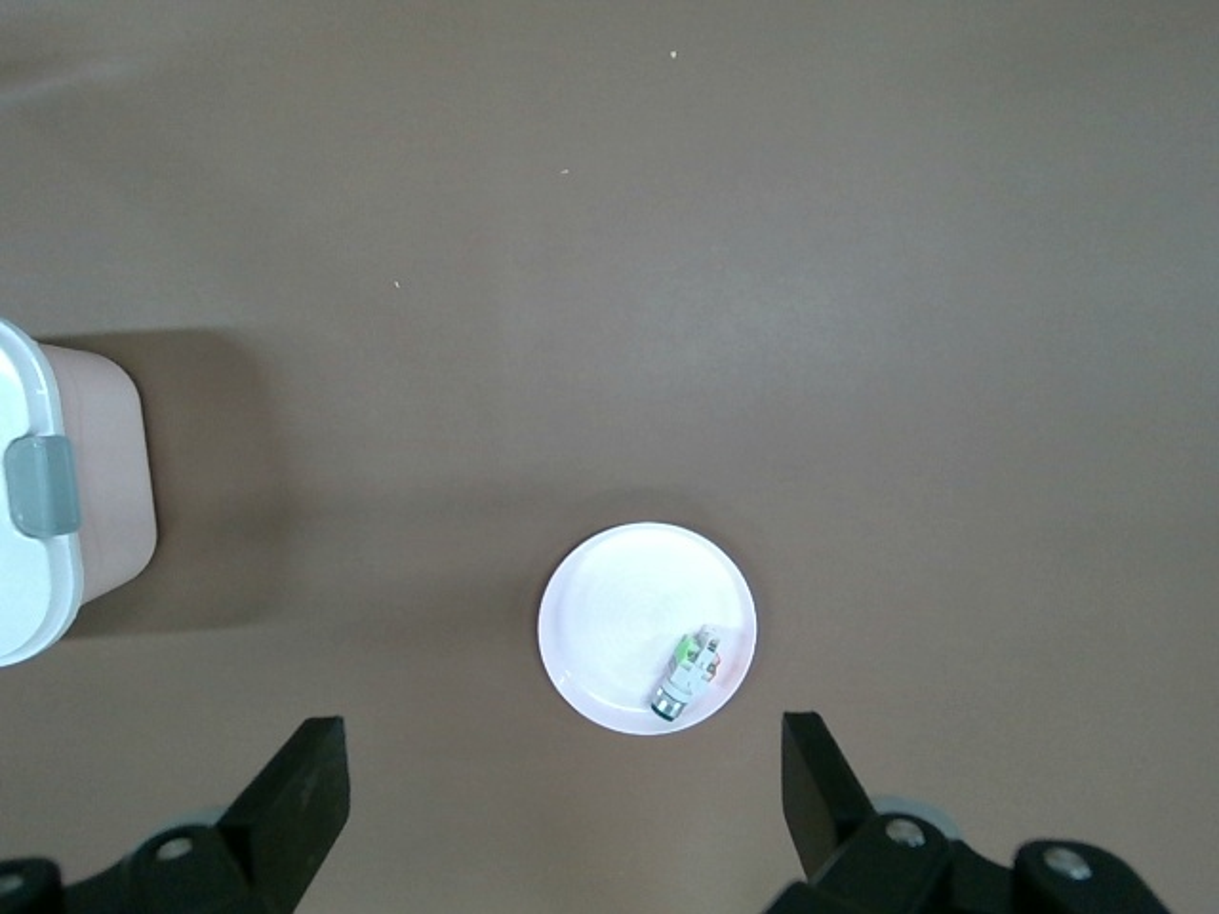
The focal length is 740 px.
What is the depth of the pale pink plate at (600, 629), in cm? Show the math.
Actual size ≈ 18.6 cm
Opposite edges: (538, 629), (757, 629)
Size in the image = 757 − 538 = 219 px
Distance from the camera = focal length × actual size ÷ size in the image = 740 × 18.6 ÷ 219 = 62.8 cm
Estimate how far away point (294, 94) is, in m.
0.597
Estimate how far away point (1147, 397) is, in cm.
62.0
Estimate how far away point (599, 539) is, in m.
0.619
